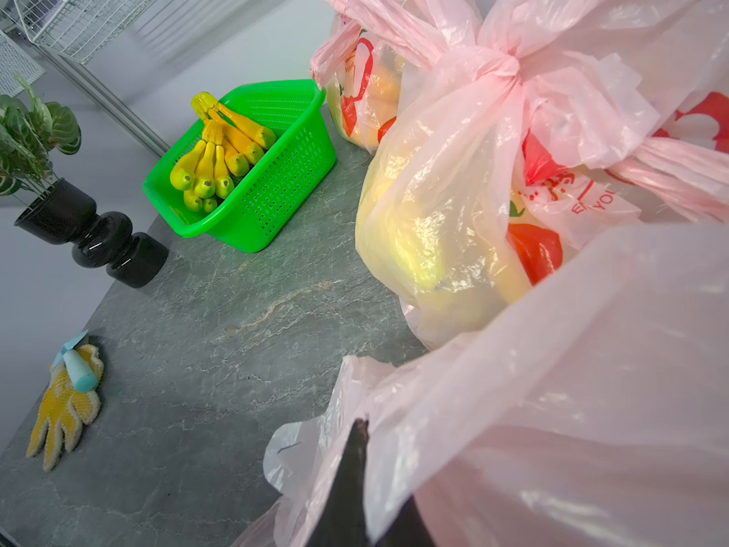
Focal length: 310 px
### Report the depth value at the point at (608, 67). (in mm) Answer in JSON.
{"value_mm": 136}

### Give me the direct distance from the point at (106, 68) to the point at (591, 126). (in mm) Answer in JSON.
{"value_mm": 928}

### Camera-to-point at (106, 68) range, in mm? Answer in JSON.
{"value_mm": 667}

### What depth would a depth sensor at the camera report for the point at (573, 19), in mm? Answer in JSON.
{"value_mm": 131}

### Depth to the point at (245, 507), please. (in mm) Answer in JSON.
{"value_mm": 263}

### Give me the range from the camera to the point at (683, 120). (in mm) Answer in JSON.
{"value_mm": 151}

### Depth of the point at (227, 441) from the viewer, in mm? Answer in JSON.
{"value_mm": 306}

